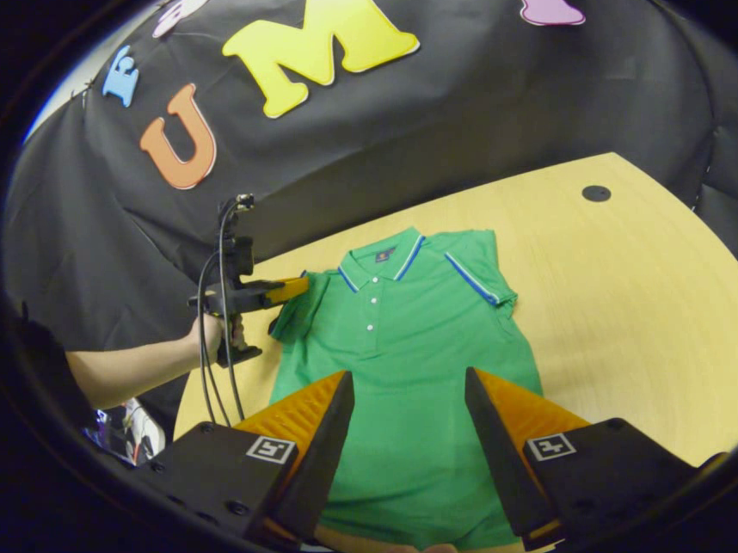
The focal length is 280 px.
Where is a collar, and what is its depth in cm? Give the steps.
Pixel: (359, 269)
Opposite edges: (342, 277), (420, 247)
Apparent span = sqrt((420 - 342)^2 + (277 - 247)^2) = 84 px
True span ≈ 15.7 cm
Depth = focal length * true span / apparent span = 280 * 15.7 / 84 = 52.3 cm
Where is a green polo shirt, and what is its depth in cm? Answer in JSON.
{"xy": [401, 318], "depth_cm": 37.1}
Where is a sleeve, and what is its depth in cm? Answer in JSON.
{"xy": [290, 329], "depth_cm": 44.8}
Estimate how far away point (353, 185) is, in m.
0.579
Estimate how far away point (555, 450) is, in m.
0.059
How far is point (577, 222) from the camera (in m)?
0.371
